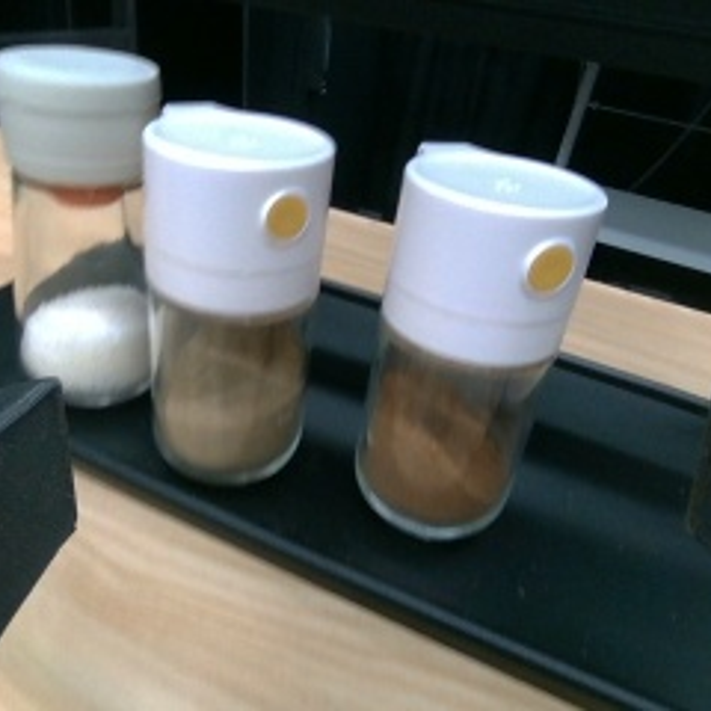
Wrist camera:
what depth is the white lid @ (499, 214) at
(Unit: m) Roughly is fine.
That's 0.17 meters.

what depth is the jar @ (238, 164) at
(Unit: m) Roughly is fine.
That's 0.18 meters.

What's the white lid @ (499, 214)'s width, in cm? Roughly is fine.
Probably around 5 centimeters.

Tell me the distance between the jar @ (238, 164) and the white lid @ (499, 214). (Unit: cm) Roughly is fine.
7 centimeters or so.

